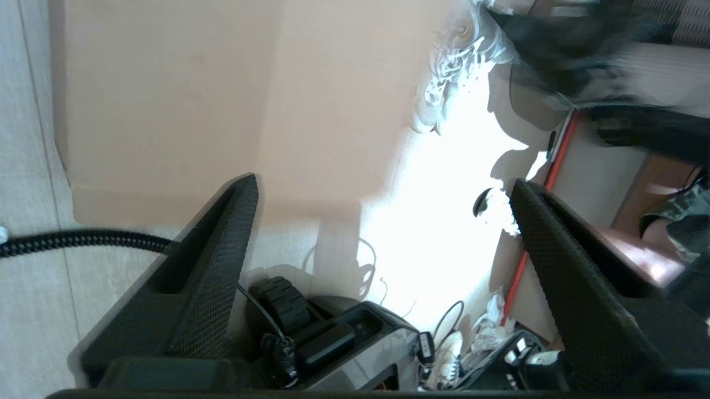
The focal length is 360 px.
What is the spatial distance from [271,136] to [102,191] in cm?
24.8

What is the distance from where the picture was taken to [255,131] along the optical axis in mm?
567

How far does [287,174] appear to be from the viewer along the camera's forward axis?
65.0 cm

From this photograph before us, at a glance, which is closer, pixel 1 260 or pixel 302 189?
pixel 1 260

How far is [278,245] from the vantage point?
69.7cm

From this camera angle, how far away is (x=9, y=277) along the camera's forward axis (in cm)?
42.5

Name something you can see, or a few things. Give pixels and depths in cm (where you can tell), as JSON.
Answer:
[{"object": "shoebox", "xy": [194, 100]}, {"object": "sneakers", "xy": [450, 72], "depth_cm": 71.5}]

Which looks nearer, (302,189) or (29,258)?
(29,258)

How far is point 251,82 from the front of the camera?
1.693 feet

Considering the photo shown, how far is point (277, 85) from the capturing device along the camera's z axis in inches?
21.23

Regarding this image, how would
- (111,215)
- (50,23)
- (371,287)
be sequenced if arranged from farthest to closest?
(371,287) → (111,215) → (50,23)

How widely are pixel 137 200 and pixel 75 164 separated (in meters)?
0.085

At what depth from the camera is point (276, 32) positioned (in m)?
0.478

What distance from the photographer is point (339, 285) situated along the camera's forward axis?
33.99 inches

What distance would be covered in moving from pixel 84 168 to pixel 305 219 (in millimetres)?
378

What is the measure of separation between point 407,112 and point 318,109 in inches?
6.91

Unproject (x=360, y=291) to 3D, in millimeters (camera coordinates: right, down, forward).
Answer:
(16, 225, 925)

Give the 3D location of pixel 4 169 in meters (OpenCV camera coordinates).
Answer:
(-0.381, -0.037, 0.388)
